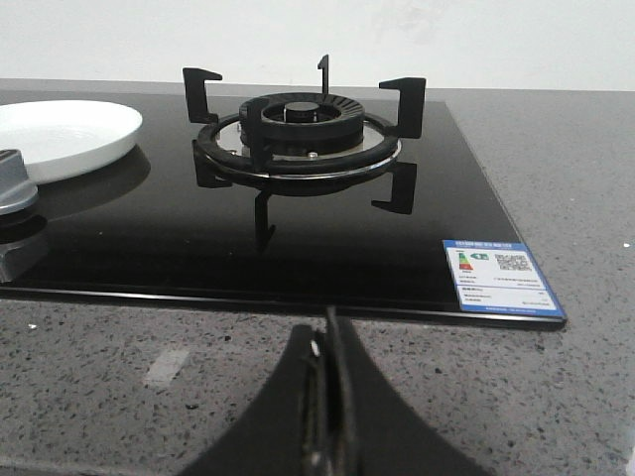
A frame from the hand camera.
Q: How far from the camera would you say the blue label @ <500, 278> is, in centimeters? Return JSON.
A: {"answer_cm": 25.0}
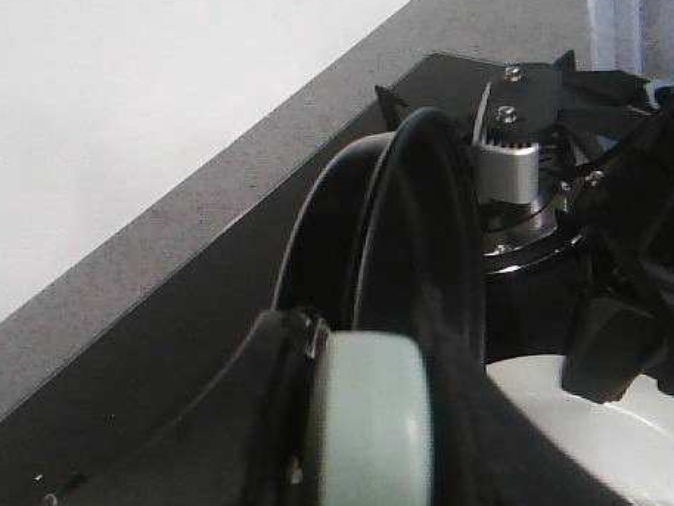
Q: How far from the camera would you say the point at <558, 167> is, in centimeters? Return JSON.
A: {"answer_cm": 26.8}
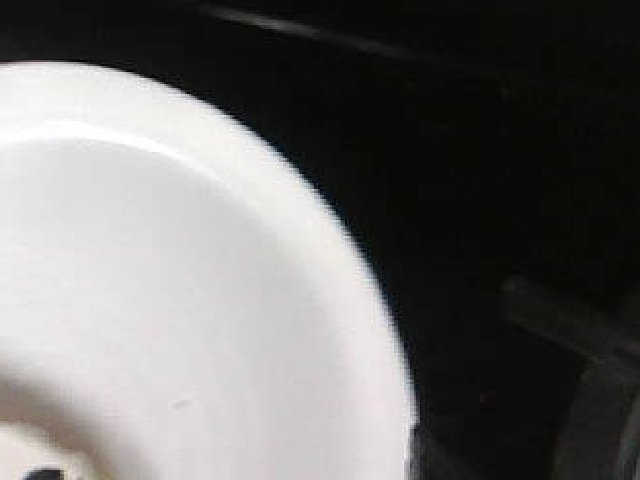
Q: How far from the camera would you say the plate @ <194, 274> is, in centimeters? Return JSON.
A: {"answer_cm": 22.9}
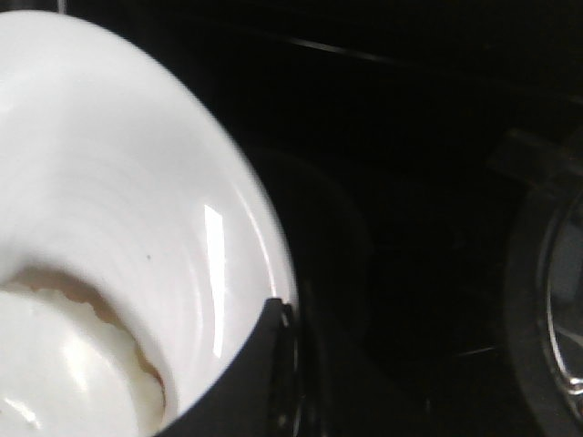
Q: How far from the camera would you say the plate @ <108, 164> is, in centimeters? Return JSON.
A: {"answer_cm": 14.0}
